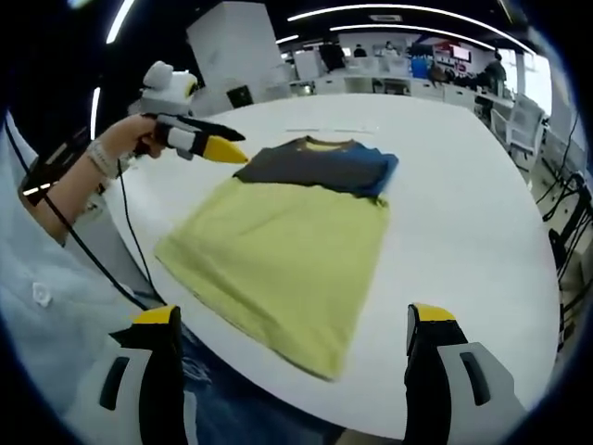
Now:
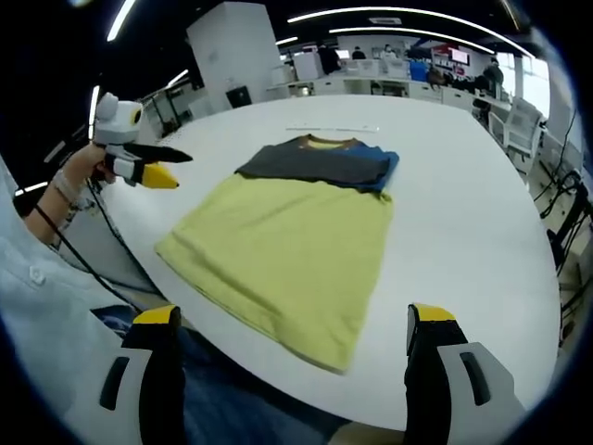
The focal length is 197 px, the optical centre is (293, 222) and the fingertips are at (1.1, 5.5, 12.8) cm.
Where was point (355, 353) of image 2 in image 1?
[345, 361]
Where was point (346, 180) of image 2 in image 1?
[344, 184]
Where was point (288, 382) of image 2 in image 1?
[280, 387]
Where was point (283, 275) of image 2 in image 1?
[276, 282]
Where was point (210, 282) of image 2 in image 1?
[207, 287]
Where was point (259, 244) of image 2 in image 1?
[255, 250]
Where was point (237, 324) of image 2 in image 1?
[232, 329]
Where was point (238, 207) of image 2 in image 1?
[235, 212]
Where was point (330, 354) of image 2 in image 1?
[321, 362]
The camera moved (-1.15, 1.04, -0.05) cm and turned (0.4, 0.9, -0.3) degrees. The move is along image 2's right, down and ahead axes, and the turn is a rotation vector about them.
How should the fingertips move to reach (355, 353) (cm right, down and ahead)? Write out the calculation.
Same point in image 1: (345, 361)
Lens distortion: too large to triangulate
Estimated depth ≈ 14.6 cm
Right of the camera ≈ 5.7 cm
Down from the camera ≈ 12.1 cm
From the fingertips = (right, down, depth) − fingertips = (5.7, 12.1, 14.6) − (1.1, 5.5, 12.8) = (4.6, 6.6, 1.8) cm
Between the fingers? no
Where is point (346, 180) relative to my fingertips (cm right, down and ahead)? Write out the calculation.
Same point in image 1: (344, 184)
Lens distortion: small
With the camera's turn undone = (344, 184) rotated by (-0.4, -0.9, 0.3) degrees = (341, 186)
Parallax in y = 186 − 180 = 6 px, too small to triangulate
Estimated depth ≈ 31.9 cm
Right of the camera ≈ 9.1 cm
Down from the camera ≈ -7.2 cm
From the fingertips = (right, down, depth) − fingertips = (9.1, -7.2, 31.9) − (1.1, 5.5, 12.8) = (8.0, -12.7, 19.1) cm
Between the fingers? no
